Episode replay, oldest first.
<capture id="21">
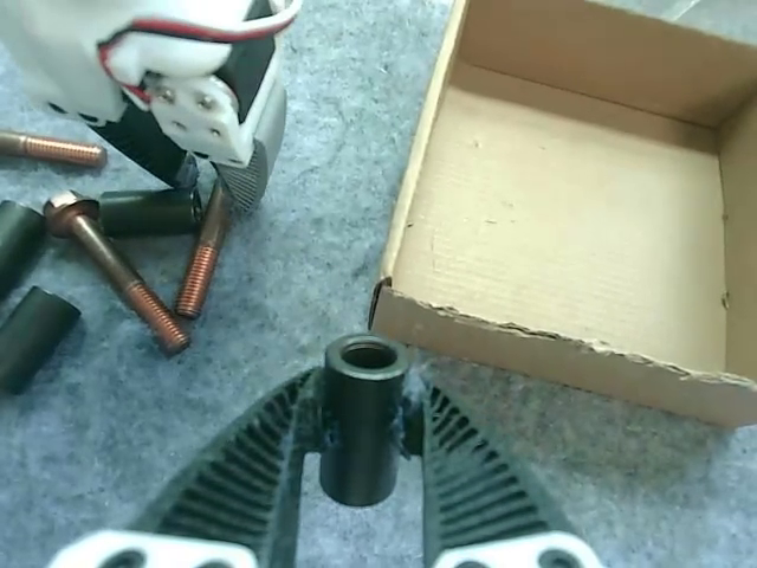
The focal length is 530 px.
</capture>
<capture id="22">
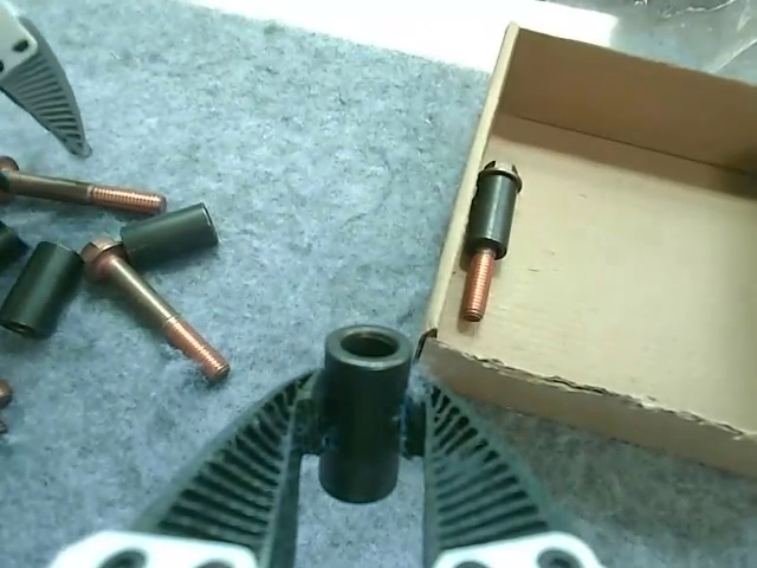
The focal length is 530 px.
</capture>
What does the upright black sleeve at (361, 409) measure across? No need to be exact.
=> 2 cm wide.
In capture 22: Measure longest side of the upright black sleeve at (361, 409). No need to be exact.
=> It comes to about 4 cm.
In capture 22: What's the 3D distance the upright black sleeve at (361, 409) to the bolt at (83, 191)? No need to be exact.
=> Just about 18 cm.
